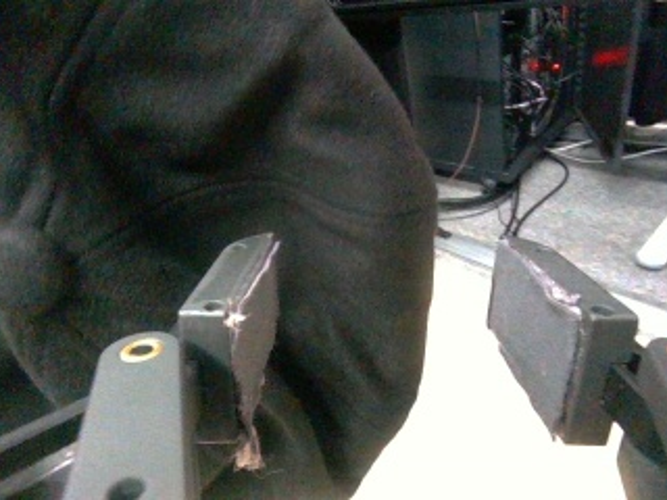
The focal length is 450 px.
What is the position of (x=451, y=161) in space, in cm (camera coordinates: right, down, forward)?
(48.5, -36.4, 185.7)

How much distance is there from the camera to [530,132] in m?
1.893

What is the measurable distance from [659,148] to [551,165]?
0.399 meters

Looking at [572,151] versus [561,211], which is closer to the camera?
[561,211]

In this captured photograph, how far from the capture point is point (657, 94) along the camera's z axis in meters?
1.810

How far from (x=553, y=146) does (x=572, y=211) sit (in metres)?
0.511

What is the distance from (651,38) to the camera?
1701 mm

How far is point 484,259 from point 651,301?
48.6 centimetres

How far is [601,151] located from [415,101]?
2.436 ft

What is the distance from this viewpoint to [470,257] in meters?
1.564

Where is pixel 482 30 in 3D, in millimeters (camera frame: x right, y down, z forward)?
(488, -720, 1470)

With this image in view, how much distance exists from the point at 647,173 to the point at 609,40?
539 millimetres

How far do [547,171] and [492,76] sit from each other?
1.788ft

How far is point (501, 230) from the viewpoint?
1637 mm

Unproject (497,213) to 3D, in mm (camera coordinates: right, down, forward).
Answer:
(624, -139, 1718)

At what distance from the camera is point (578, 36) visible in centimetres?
178.2

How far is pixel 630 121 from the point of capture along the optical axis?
192.7 cm

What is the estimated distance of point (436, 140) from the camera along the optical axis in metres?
1.834

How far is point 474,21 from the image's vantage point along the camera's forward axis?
147.1 cm
